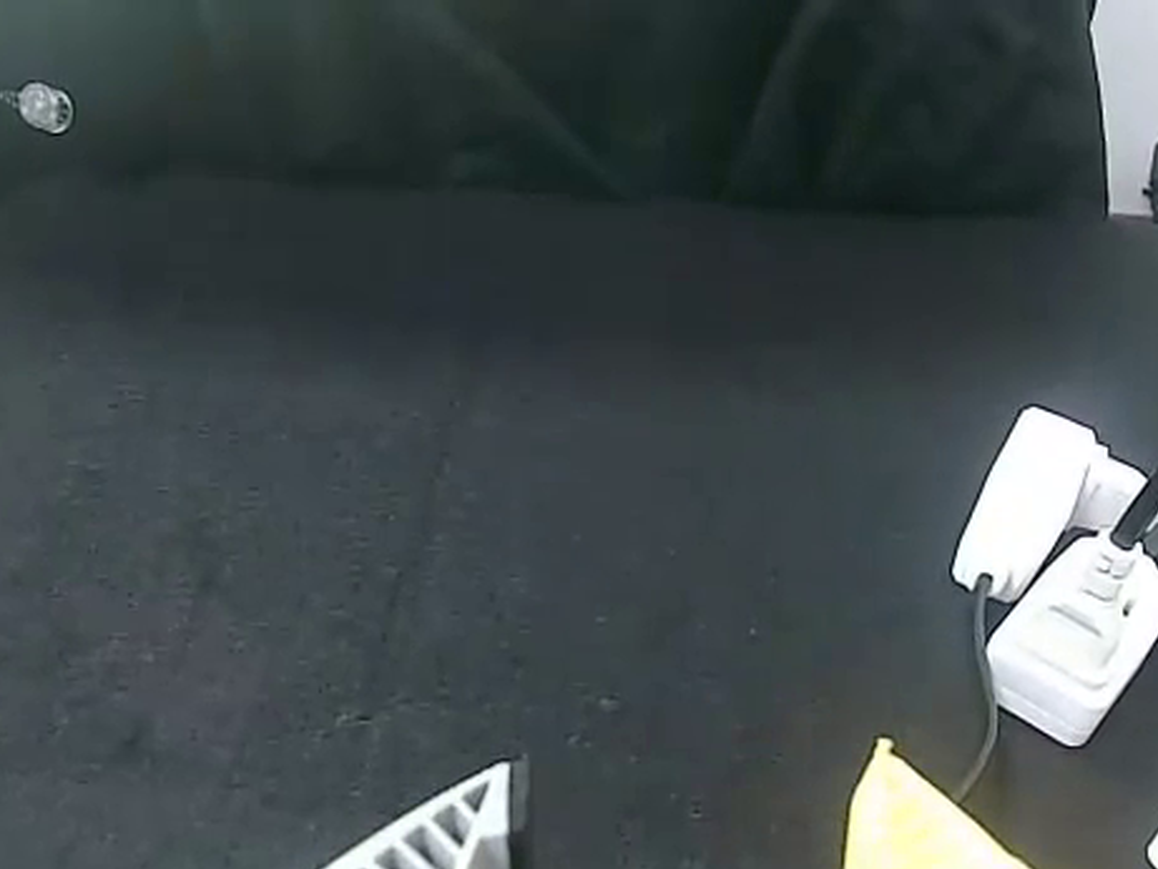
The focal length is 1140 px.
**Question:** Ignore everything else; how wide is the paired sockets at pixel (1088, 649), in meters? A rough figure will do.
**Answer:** 0.03 m.

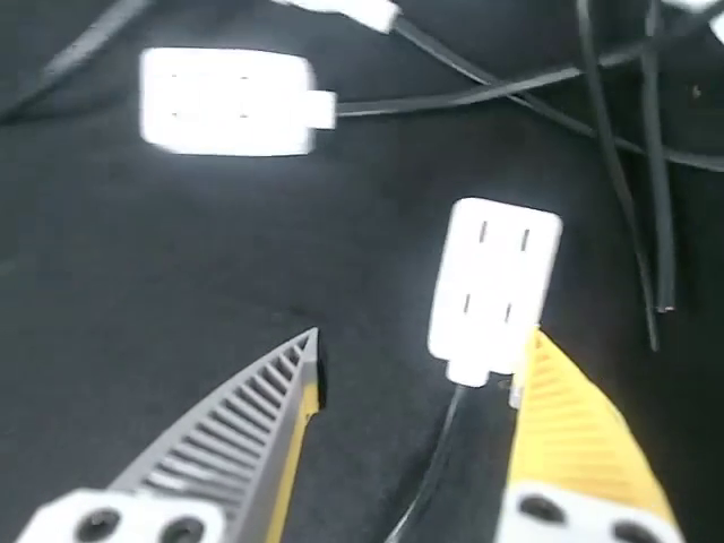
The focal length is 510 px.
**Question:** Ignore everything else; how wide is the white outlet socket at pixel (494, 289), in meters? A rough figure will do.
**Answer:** 0.03 m.

